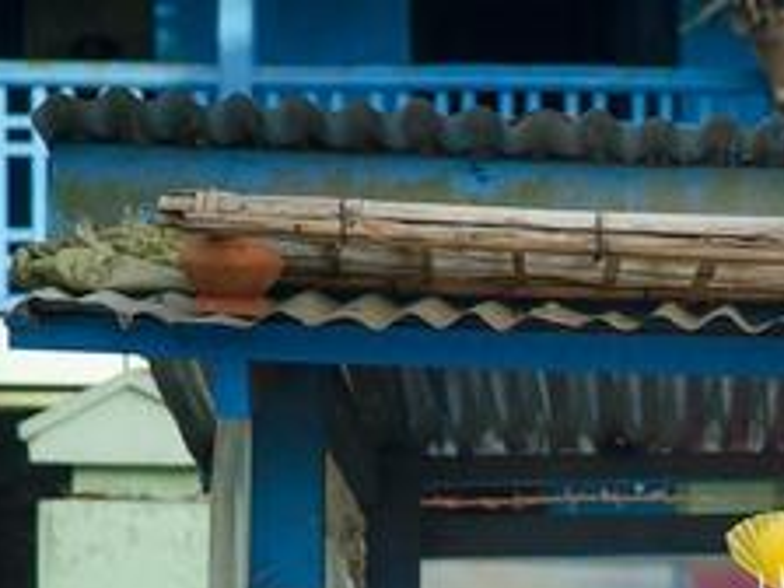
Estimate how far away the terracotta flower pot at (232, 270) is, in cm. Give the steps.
Edges: (181, 268), (284, 268)
Real size ≈ 20.8 cm
Size in pixels = 284 - 181 = 103 px
Focal length ≈ 2660 px
Depth = focal length * real size / size in pixels = 2660 * 20.8 / 103 = 537.2 cm
